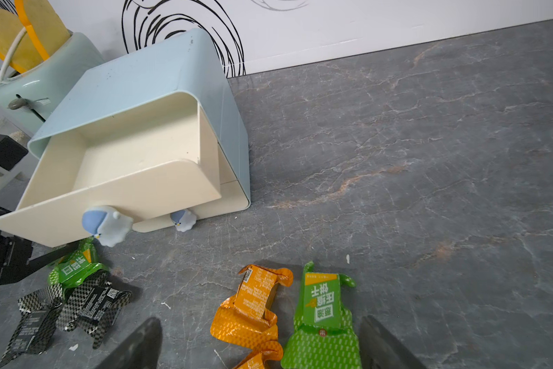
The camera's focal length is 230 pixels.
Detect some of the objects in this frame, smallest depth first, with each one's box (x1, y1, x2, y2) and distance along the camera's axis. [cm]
1. orange snack packet: [210, 264, 293, 349]; 21.7 cm
2. black checkered snack packet: [57, 270, 132, 349]; 26.8 cm

